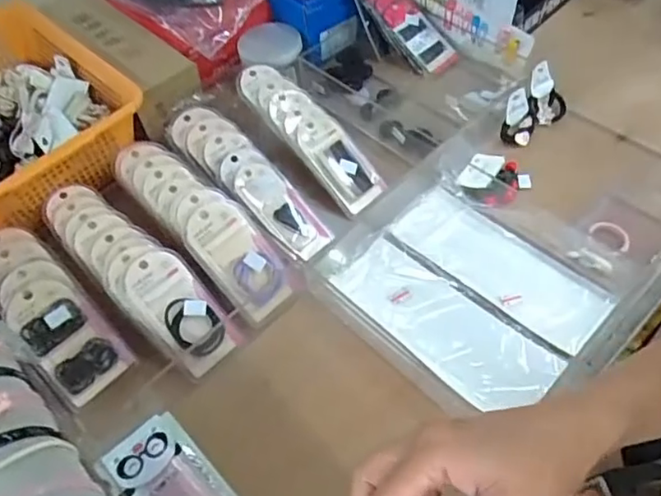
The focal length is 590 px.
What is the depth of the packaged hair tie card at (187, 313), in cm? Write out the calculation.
Endpoints: (134, 260), (217, 364)
Real span: about 14.3 cm
Apparent span = sqrt((217 - 134)^2 + (364 - 260)^2) = 133 px
Depth = focal length * real span / apparent span = 590 * 14.3 / 133 = 63.4 cm
